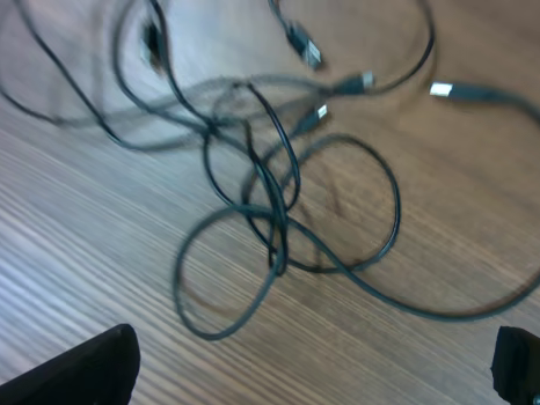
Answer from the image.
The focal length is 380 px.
1. If the knot at x=270, y=214 and the plug at x=442, y=89 got mixed up and traded places, where would the plug at x=442, y=89 sit relative to the knot at x=270, y=214 afterward, right or left?
left
2. With a barrier placed midway between the knot at x=270, y=214 and the plug at x=442, y=89, which side of it in the image, right or left, would the arm reach to grab the knot at x=270, y=214?
left
